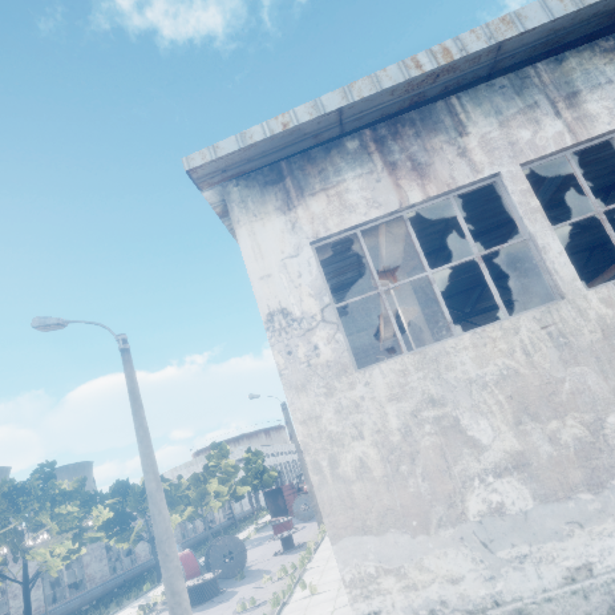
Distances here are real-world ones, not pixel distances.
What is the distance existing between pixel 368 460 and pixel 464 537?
6.02 feet

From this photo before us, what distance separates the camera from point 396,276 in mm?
11059

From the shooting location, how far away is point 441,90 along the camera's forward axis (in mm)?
8561

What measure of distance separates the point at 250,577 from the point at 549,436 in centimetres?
1899

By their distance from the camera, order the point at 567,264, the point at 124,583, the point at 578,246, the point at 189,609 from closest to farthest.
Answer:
the point at 567,264, the point at 189,609, the point at 578,246, the point at 124,583

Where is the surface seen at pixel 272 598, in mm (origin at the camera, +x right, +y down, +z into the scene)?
(-1194, 10196, 14066)

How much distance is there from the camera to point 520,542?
604 cm

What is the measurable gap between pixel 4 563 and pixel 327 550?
15415 mm

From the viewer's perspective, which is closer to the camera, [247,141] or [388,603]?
[388,603]

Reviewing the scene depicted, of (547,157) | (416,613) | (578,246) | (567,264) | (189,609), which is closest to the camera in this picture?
(416,613)

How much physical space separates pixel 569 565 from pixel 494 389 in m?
2.74

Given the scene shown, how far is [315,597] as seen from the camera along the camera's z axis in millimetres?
13640

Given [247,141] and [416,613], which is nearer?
[416,613]

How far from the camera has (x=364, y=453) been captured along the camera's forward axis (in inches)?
269

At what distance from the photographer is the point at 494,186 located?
12894 mm

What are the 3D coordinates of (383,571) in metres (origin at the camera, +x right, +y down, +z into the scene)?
(1.18, 4.12, 6.23)

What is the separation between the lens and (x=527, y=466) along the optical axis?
635 centimetres

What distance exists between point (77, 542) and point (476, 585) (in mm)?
20604

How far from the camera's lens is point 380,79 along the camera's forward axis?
8116mm

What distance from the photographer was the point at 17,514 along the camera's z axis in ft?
60.1

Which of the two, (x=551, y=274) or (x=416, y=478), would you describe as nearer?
(x=416, y=478)

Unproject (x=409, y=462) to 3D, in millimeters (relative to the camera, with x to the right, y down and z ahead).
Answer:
(1671, 2538, 6657)

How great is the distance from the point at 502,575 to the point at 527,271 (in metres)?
19.9
